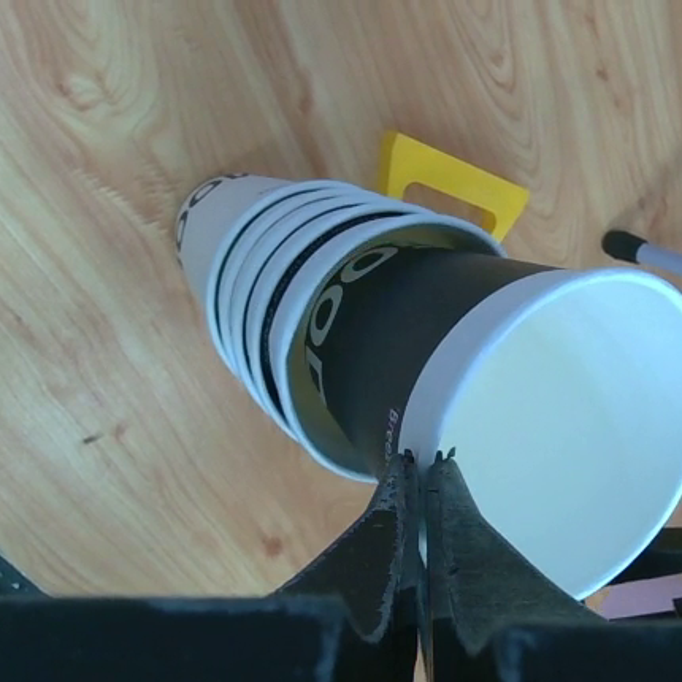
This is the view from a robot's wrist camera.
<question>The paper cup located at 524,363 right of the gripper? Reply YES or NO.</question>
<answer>YES.</answer>
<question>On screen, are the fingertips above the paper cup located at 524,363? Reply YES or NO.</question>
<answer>NO.</answer>
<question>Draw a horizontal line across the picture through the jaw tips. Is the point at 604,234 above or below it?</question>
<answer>Above.</answer>
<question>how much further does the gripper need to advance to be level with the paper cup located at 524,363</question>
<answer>4.6 centimetres.</answer>
